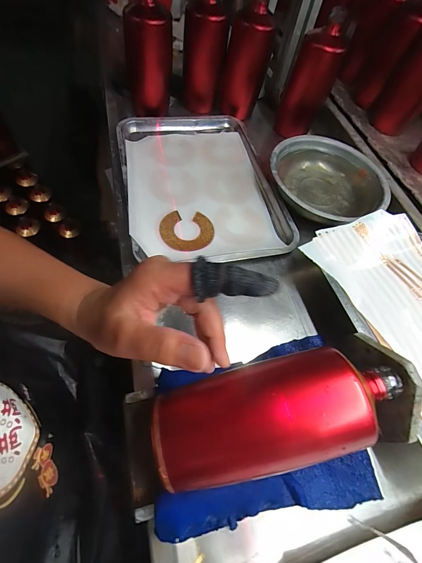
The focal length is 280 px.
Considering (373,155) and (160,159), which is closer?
(160,159)

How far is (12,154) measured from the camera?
3.319 ft

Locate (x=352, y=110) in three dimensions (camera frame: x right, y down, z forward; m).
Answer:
(0.314, -0.382, 0.612)

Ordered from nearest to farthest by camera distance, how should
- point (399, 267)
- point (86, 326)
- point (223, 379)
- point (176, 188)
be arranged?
1. point (86, 326)
2. point (223, 379)
3. point (399, 267)
4. point (176, 188)

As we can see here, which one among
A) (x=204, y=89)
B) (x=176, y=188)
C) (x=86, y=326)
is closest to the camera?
(x=86, y=326)

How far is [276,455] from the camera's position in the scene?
0.735ft

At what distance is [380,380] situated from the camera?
252 mm

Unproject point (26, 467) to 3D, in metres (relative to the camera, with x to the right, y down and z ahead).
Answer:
(-0.157, 0.156, 0.241)

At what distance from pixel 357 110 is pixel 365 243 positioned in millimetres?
424

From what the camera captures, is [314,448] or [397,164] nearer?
[314,448]

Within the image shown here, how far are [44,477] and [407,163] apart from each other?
74.0cm

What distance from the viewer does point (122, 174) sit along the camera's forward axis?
17.97 inches

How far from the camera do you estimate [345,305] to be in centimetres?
34.8

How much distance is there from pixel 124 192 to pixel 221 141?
9.02 inches

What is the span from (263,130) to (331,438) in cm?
64.3

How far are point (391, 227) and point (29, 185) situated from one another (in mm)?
1182

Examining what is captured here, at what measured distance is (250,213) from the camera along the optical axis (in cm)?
47.8

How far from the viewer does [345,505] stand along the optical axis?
0.999ft

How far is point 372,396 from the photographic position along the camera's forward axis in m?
0.249

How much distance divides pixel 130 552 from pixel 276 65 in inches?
33.42

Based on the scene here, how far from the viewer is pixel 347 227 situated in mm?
403

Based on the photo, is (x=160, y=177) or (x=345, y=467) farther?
(x=160, y=177)

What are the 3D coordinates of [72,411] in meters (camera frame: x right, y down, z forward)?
(-0.181, 0.167, 0.369)
